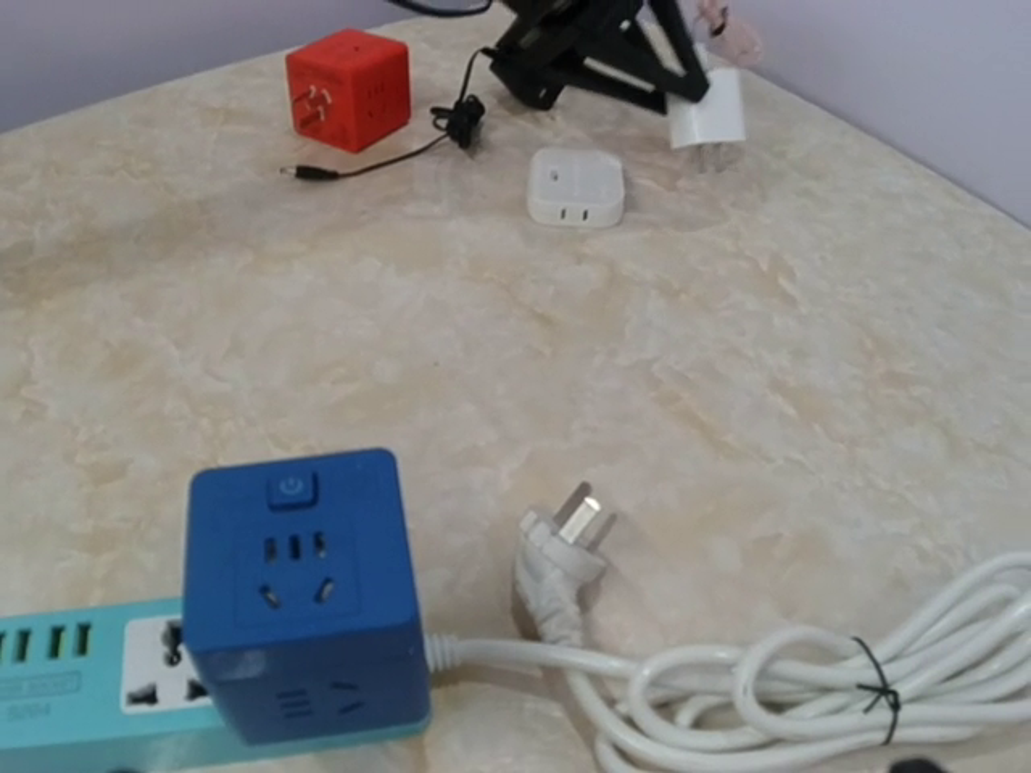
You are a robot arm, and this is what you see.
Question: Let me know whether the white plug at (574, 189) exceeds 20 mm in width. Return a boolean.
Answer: true

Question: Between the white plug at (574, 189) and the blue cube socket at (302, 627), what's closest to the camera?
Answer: the blue cube socket

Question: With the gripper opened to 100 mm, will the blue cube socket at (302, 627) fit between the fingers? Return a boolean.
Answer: true

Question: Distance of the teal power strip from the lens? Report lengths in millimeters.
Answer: 234 mm

